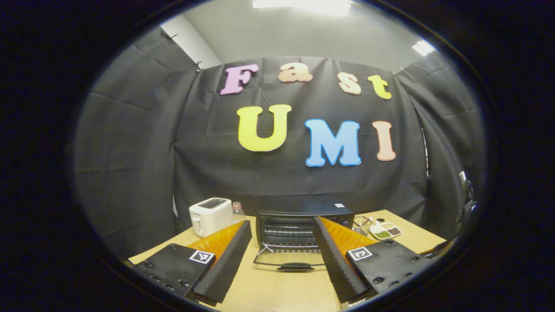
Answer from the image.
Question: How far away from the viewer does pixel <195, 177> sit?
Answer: The estimated depth of pixel <195, 177> from the camera is 82.1 cm.

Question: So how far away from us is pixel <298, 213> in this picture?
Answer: In camera coordinates, pixel <298, 213> has a depth of 43.6 cm.

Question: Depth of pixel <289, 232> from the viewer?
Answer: Pixel <289, 232> is at a depth of 53.4 cm.

